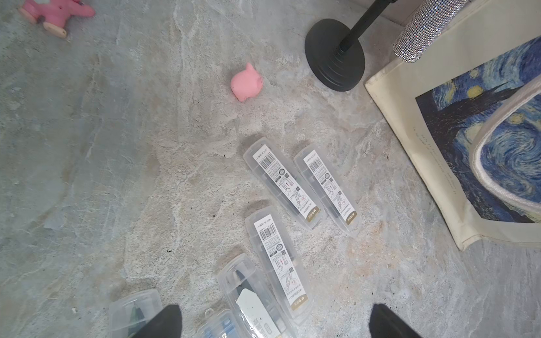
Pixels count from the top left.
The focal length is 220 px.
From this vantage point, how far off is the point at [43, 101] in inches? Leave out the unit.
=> 9
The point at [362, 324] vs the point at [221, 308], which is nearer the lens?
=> point at [221, 308]
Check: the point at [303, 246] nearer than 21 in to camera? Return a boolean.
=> True
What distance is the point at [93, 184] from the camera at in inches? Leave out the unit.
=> 9
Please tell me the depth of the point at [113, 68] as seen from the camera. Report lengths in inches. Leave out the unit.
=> 10
